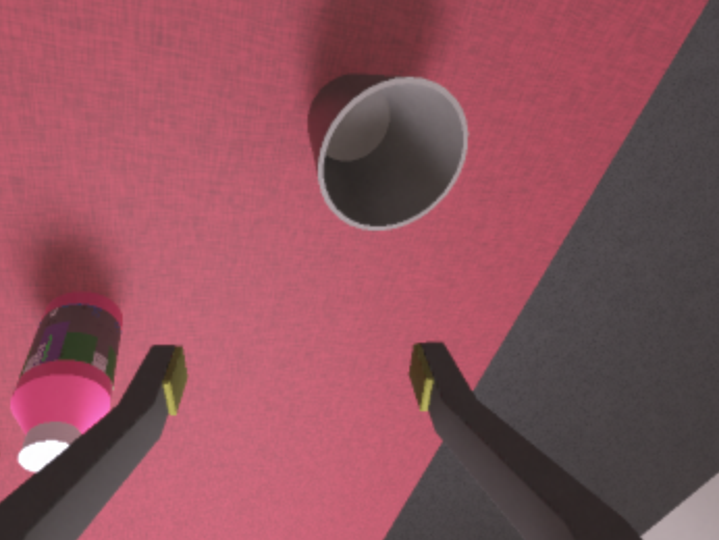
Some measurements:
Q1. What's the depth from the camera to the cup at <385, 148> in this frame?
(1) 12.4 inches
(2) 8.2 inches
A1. 1

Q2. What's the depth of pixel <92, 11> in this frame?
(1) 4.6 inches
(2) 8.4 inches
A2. 2

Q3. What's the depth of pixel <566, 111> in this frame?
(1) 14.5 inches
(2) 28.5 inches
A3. 1

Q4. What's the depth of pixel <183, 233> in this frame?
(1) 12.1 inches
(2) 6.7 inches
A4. 1

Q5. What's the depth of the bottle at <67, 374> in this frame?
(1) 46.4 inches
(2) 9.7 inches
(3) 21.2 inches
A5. 2

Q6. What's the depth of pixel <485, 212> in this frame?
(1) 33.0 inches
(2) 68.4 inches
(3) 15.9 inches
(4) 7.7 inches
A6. 3

